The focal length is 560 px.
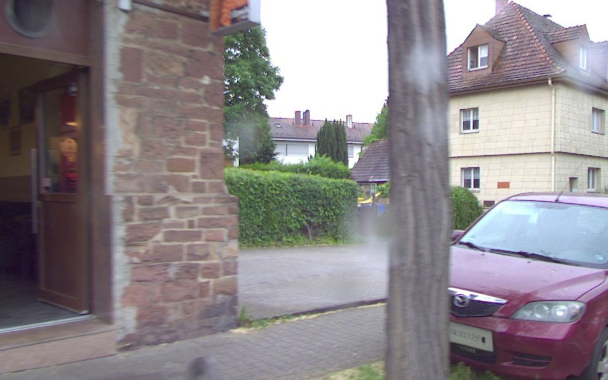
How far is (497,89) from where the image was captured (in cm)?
2488

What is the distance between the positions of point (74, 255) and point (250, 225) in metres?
10.3

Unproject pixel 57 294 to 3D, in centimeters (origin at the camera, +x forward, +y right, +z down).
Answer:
(534, -238, 98)

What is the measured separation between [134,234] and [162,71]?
1445 mm

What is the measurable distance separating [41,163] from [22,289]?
1.62 metres

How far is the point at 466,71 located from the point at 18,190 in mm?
7822

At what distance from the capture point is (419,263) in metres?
4.79

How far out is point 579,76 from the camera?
2310 cm

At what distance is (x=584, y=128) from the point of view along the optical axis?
24482 millimetres

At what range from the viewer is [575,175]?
24744 mm

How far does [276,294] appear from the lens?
24.9 ft

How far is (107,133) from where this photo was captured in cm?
468

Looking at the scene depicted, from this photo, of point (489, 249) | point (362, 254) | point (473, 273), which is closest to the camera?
point (473, 273)

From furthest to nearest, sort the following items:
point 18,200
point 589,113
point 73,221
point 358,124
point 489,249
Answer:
point 358,124 → point 589,113 → point 18,200 → point 73,221 → point 489,249

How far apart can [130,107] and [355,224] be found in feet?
45.7

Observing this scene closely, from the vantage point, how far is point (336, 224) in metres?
17.7

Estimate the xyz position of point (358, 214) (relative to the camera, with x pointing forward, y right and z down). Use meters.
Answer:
(18.64, 1.81, 0.80)

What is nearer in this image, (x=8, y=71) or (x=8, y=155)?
(x=8, y=71)

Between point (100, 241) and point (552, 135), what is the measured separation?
2204 cm

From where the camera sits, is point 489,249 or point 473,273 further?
point 489,249

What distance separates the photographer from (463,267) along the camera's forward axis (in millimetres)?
4425

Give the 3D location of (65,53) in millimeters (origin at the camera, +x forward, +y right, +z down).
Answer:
(4694, -2001, -1095)

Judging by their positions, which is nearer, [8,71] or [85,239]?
[85,239]
